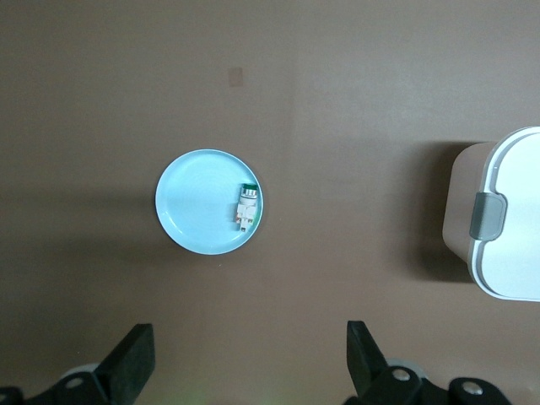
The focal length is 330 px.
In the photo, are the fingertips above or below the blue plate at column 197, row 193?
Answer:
Below
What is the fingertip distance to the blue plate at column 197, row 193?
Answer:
About 0.434 m
